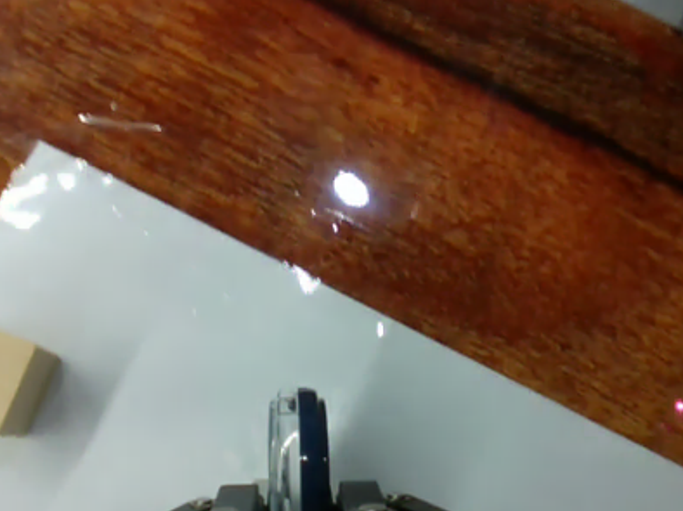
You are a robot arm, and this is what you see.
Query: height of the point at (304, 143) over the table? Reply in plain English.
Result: Its height is 0.0 cm.
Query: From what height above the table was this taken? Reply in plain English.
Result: It's 28.3 cm up.
